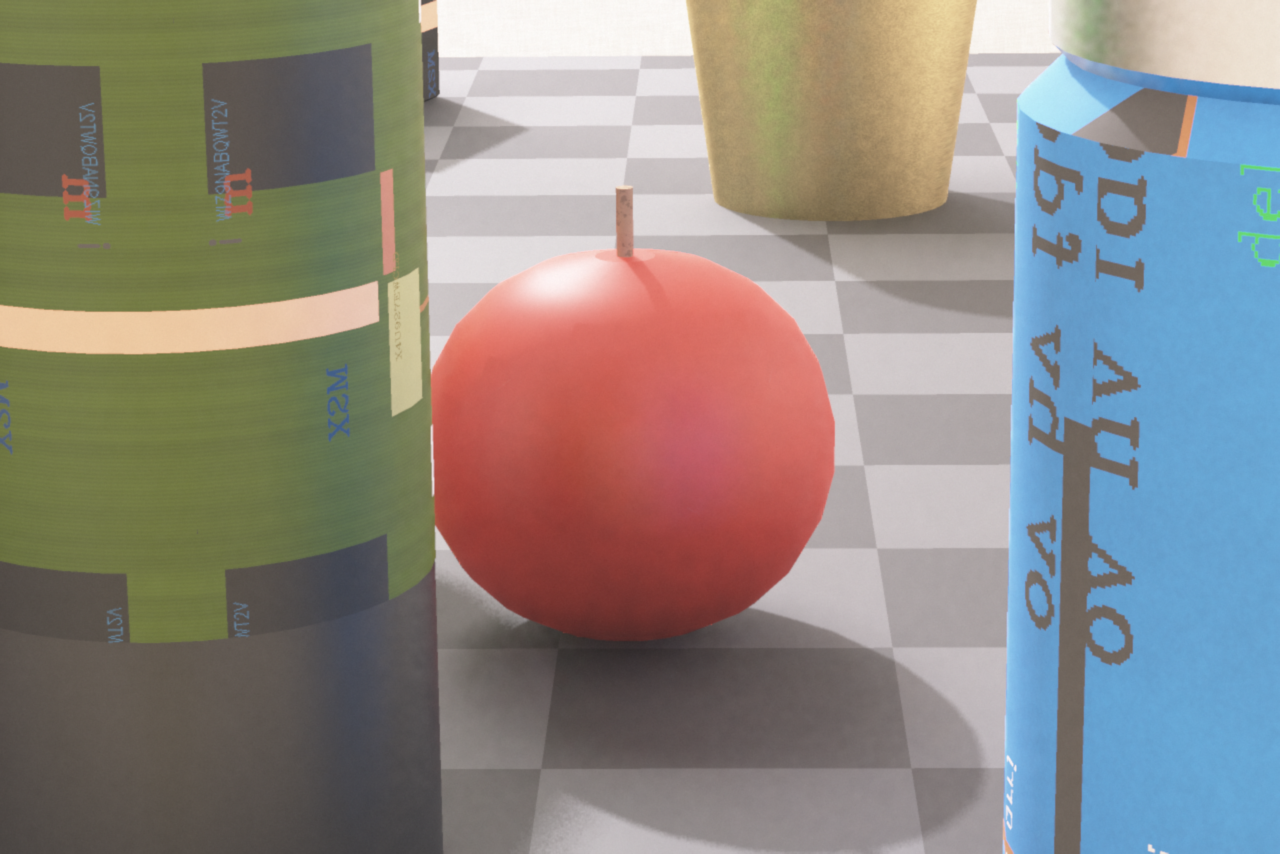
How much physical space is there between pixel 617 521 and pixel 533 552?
1.4cm

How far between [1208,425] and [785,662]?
0.16 meters

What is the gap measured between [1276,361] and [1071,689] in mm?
46

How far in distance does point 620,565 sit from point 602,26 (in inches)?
112.48

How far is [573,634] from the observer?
0.49 metres

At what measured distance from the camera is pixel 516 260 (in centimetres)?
75.0

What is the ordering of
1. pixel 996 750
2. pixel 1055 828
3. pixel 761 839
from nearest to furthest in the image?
pixel 1055 828 → pixel 761 839 → pixel 996 750

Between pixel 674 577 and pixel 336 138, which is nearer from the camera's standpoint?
pixel 336 138

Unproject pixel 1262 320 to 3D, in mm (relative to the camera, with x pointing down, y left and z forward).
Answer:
(-10, -60, 321)

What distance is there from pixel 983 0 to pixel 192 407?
3104 millimetres

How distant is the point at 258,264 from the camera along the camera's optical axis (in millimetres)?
363

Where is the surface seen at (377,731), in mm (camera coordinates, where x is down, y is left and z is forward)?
(35, 30, 386)

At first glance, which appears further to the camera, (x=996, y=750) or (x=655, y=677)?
(x=655, y=677)

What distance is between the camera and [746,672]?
479 millimetres

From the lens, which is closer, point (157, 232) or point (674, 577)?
point (157, 232)

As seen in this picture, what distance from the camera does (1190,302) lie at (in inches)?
12.79

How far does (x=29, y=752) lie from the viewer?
37.8 cm

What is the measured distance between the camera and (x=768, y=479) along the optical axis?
47.1 cm

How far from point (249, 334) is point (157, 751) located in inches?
1.93

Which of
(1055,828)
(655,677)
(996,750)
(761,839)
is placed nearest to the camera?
(1055,828)

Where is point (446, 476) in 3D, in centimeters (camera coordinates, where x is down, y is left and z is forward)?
(0.7, 2.8, 47.8)

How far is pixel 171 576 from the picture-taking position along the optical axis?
369mm

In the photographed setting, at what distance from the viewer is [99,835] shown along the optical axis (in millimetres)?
378
